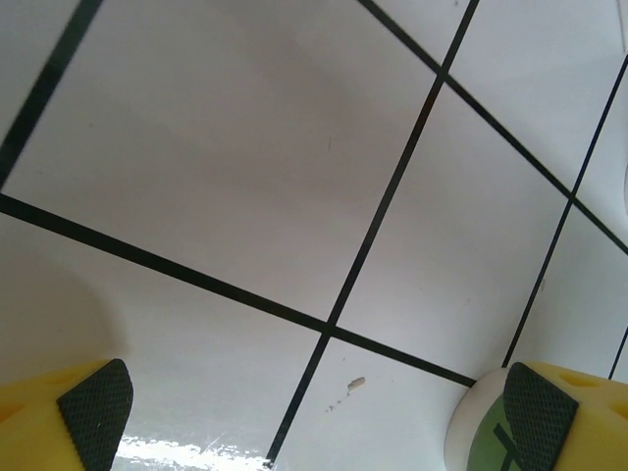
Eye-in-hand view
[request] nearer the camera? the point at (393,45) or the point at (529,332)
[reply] point at (393,45)
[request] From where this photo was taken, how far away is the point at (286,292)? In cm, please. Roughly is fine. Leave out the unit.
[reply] 12
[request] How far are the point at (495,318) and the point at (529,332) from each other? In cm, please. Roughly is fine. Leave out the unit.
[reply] 3
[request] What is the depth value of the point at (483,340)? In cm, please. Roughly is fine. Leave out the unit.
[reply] 17
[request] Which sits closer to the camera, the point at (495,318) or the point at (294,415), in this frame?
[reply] point at (294,415)
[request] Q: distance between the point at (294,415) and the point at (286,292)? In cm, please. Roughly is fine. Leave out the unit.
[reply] 4
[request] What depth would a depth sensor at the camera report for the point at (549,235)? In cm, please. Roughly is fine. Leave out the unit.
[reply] 18
